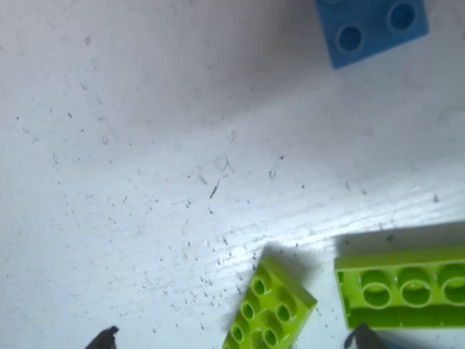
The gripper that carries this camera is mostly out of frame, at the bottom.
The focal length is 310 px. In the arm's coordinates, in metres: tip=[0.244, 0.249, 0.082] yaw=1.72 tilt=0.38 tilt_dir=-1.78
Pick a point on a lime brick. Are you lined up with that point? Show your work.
Lime brick: at (268, 322)
Going straight down, the gripper lands at: (283, 226)
Offset right in the picture ≈ -0.002 m
Offset up in the picture ≈ -0.041 m
Picture right, in the arm's axes = (cos(yaw), sin(yaw)) = (cos(1.72), sin(1.72)) = (-0.149, 0.989)
Picture up, in the arm's axes = (-sin(yaw), cos(yaw)) = (-0.989, -0.149)
Move = offset right × picture right + offset up × picture up = -0.002 × (-0.149, 0.989) + (-0.041) × (-0.989, -0.149) = (0.041, 0.004) m
Goal = tip + move = (0.244, 0.249) + (0.041, 0.004) = (0.285, 0.253) m
Distance to move = √(0.041² + 0.004²) = 0.041 m
Lined up (within 0.02 m)? 0.041 ≥ 0.02, so no
